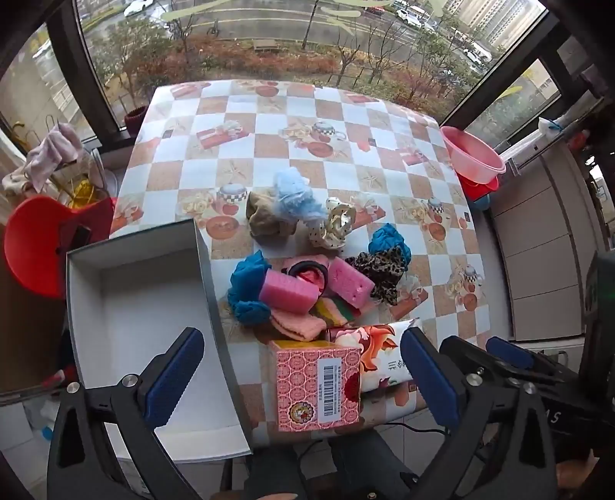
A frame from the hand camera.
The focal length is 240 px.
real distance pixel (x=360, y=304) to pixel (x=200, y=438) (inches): 11.9
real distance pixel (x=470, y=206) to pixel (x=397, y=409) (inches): 54.2
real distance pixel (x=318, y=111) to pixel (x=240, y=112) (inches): 6.9
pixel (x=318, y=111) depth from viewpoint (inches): 17.8
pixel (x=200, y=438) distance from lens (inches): 9.4
